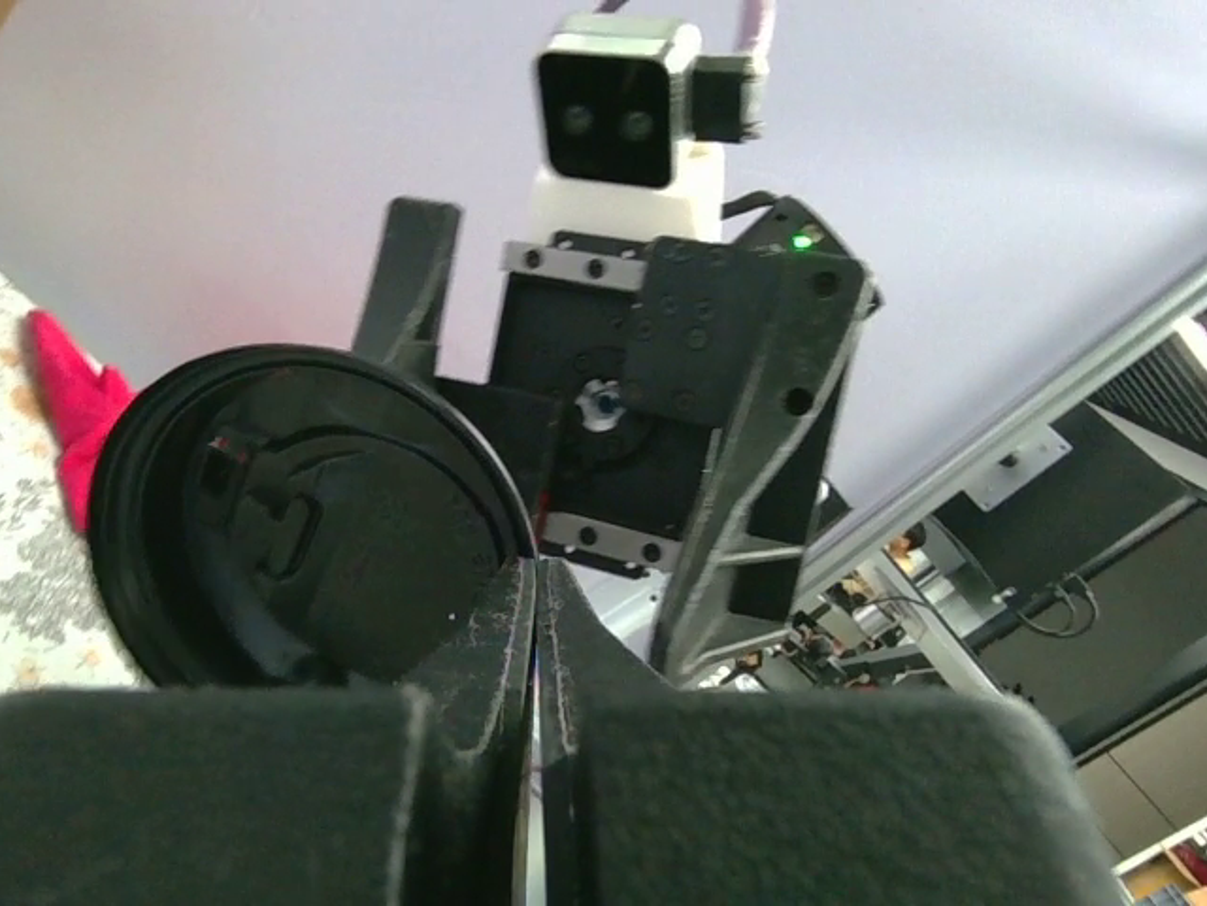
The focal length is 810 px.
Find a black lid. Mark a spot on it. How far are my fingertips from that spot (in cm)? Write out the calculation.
Where the fingertips would meet: pixel (538, 564), depth ≈ 14.9 cm
Black lid: pixel (310, 520), depth ≈ 17.1 cm
Ahead = object depth - fingertip depth = 17.1 - 14.9 = 2.2 cm
Right of the fingertips ≈ -4.9 cm
Down from the fingertips ≈ -0.6 cm
Distance = √(ahead² + right² + down²) = √(2.2² + (-4.9)² + (-0.6)²) = 5.4 cm
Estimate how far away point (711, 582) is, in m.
0.176
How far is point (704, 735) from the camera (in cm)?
3.3
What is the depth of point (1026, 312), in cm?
77.4
